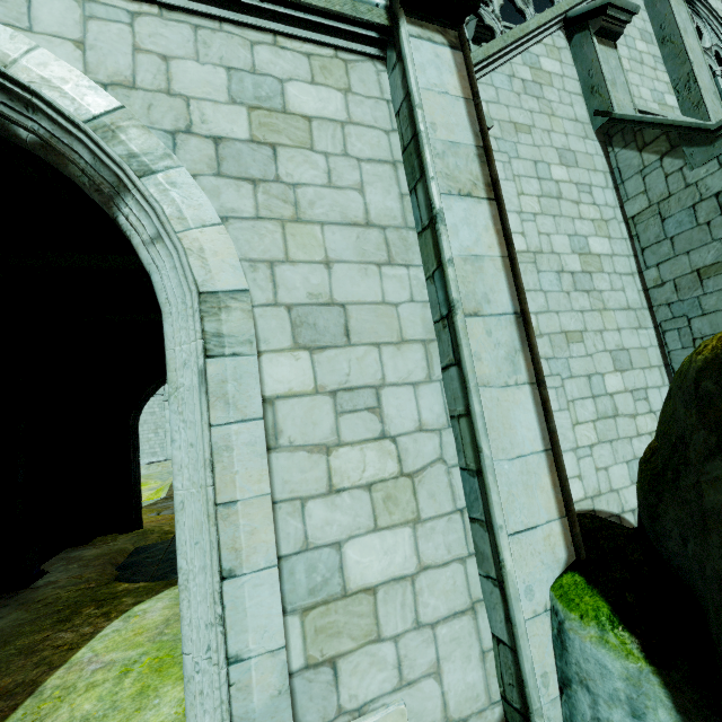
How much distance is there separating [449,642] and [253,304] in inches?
108

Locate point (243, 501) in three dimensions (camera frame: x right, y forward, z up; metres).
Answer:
(-0.71, 2.19, -0.85)

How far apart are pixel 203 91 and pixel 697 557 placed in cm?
437

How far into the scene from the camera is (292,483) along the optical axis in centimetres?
238

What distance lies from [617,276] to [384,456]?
19.3ft

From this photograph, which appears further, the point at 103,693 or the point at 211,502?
the point at 103,693

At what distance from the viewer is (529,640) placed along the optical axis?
237 centimetres

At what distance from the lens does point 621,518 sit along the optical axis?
507 cm

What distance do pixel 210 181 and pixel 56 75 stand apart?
42.0 inches

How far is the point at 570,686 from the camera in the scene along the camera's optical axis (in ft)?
7.43

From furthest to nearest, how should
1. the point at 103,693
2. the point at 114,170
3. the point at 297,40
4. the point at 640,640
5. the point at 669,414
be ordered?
the point at 103,693, the point at 297,40, the point at 669,414, the point at 114,170, the point at 640,640

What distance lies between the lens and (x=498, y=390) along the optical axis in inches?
106

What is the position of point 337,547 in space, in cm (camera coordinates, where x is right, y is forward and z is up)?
(-15, 239, -124)

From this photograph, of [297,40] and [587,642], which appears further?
[297,40]

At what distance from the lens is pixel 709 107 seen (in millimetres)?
7625

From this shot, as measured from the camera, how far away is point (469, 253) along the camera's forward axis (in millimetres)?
2875

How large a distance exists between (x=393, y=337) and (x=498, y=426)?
3.36ft

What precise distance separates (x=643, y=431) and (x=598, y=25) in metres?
7.26

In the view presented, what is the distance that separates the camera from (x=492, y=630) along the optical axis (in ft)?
8.58

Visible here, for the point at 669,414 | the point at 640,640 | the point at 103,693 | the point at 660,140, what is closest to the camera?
the point at 640,640

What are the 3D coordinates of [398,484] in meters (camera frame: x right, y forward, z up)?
(0.27, 2.62, -0.90)

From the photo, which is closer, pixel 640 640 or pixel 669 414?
pixel 640 640

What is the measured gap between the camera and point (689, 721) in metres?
1.84
